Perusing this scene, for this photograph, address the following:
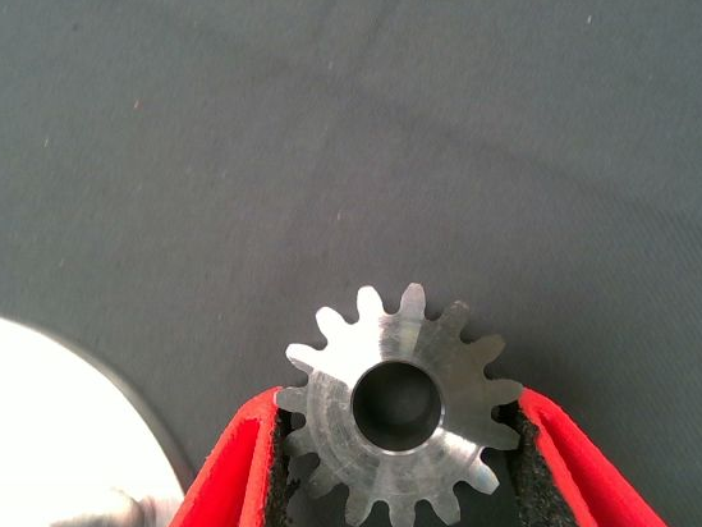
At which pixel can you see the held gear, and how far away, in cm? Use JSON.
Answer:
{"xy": [400, 407], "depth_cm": 9.2}

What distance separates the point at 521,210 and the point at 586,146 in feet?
0.068

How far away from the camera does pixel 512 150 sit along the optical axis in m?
0.112

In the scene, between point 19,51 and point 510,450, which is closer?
point 510,450

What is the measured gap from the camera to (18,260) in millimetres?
116

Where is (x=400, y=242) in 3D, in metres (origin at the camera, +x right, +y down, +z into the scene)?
(0.011, -0.005, 0.110)

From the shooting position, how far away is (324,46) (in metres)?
0.119

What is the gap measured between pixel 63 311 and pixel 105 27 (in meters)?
0.070

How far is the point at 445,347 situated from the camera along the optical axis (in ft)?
0.275

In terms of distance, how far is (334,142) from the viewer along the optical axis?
0.115 metres

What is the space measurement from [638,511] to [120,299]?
107 mm

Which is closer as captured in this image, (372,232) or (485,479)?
(485,479)

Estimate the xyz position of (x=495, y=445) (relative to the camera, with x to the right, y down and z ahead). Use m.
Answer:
(0.024, 0.031, 0.081)

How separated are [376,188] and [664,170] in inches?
2.50

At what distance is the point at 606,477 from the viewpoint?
6.7 centimetres

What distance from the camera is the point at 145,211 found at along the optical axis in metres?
0.116

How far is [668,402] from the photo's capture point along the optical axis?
0.333ft
